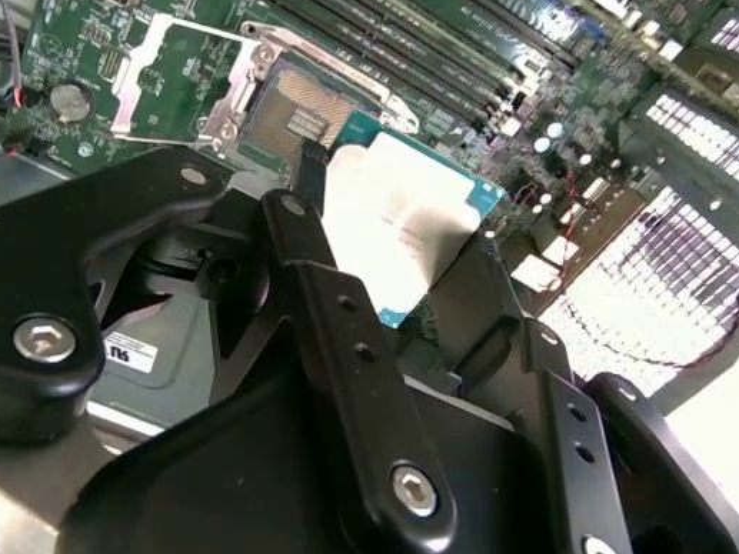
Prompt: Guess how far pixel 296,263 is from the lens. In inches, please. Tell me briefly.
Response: It's about 4 inches away.

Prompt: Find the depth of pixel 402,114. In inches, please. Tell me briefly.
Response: Close to 12 inches.

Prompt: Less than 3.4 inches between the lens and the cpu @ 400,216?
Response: No.

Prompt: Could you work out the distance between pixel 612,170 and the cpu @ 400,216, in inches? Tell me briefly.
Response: The distance is about 8 inches.

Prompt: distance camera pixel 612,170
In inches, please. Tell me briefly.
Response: About 12 inches.

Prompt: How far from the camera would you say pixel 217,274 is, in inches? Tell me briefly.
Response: Its depth is about 4 inches.

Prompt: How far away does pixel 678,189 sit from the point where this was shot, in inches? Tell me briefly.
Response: About 11 inches.

